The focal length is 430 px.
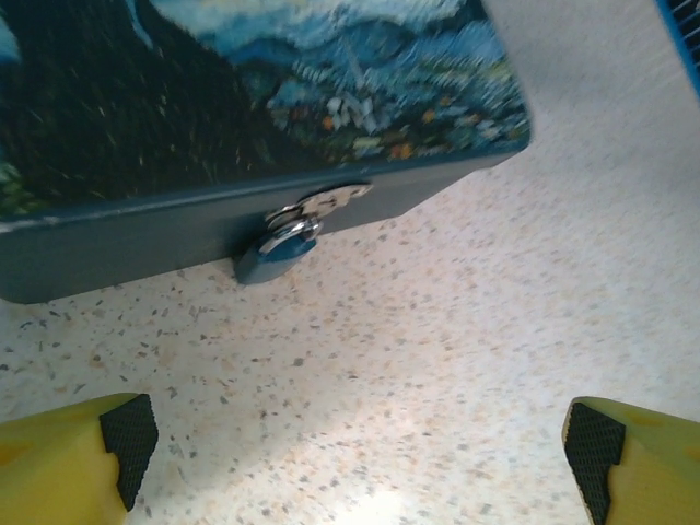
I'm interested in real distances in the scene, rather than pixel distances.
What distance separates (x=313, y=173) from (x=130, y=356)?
89 mm

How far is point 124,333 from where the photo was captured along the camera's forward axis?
0.453 ft

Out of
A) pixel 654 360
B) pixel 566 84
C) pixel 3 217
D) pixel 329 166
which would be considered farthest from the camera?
pixel 566 84

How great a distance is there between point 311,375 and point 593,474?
104 mm

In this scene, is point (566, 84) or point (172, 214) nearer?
point (172, 214)

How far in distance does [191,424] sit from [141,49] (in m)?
0.112

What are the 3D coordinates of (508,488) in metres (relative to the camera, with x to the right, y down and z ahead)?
(0.074, 0.106, 0.197)

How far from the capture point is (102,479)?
0.077 meters

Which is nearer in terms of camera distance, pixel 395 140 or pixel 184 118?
pixel 184 118

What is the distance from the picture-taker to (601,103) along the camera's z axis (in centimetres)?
34.7

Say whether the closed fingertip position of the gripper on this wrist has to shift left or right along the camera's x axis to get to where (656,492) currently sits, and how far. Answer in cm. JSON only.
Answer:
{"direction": "right", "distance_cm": 4.7}

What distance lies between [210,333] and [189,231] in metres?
0.055

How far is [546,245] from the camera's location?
26.1 centimetres

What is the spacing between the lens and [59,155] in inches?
2.94

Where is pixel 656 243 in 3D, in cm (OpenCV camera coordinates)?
(24.1, -1.5, 33.1)

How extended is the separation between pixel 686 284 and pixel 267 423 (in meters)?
0.354

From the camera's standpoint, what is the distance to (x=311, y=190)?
104 millimetres

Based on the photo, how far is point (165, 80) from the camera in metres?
0.088

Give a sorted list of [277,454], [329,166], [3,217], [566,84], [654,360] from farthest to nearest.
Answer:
1. [566,84]
2. [654,360]
3. [277,454]
4. [329,166]
5. [3,217]

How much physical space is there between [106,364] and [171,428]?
2.9 centimetres

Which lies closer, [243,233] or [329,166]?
[329,166]

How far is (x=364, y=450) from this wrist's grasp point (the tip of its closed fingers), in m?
0.085

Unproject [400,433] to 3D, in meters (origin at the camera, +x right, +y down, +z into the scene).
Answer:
(0.021, 0.072, 0.178)

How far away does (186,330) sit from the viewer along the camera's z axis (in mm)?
148

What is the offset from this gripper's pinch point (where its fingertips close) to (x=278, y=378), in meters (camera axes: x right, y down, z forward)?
(-0.028, 0.010, 0.066)

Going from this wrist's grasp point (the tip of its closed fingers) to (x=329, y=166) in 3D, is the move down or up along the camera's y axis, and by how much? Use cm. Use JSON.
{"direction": "up", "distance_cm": 5.7}

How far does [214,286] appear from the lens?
0.157 meters
